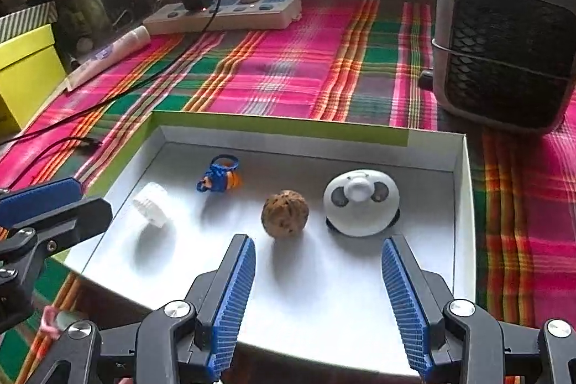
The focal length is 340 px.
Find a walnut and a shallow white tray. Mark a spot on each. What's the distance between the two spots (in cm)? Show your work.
Walnut: at (285, 214), depth ≈ 18.3 cm
Shallow white tray: at (296, 141), depth ≈ 23.9 cm
Gap in the image plane ≈ 4.2 cm
Depth gap = 23.9 - 18.3 = 5.6 cm
Straight-line distance = √(gap in the image plane² + depth gap²) = √(4.2² + 5.6²) = 7.0 cm
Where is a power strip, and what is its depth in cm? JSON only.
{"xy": [224, 14], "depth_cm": 43.3}
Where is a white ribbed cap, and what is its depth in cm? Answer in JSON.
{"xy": [152, 206], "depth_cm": 20.0}
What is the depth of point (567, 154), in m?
0.23
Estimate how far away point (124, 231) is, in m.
0.21
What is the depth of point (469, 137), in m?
0.25
